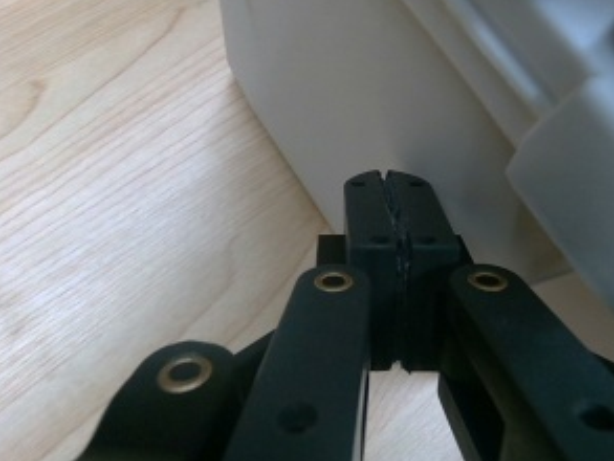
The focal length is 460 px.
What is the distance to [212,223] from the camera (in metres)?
0.17

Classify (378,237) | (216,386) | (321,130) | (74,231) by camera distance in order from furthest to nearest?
(74,231) > (321,130) > (378,237) > (216,386)

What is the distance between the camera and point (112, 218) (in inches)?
6.70

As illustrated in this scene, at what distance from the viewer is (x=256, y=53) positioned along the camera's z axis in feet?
0.52

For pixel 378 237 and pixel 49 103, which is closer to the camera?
pixel 378 237

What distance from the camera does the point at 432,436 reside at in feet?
0.52

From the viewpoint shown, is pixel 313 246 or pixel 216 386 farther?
pixel 313 246

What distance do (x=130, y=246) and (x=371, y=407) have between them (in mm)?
103

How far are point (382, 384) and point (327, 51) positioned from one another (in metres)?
0.11

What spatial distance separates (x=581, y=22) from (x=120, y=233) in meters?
0.15

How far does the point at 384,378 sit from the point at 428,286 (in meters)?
0.09

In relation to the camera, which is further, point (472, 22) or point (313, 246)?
point (313, 246)

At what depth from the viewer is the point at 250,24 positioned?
15.3cm

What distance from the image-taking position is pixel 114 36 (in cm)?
19.3

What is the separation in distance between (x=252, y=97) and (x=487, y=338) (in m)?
0.14

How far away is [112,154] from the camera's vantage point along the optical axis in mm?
178

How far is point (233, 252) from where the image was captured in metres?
0.17

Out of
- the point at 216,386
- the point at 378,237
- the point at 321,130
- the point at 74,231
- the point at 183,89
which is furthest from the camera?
the point at 183,89

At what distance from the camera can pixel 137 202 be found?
17.3cm

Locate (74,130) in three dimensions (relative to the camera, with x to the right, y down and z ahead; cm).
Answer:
(-8.7, -3.8, 17.9)

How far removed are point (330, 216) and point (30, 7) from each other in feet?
0.49

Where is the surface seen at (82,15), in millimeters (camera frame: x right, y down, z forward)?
(-92, -89, 195)

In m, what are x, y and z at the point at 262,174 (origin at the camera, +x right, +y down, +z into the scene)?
(-0.017, -0.022, 0.181)
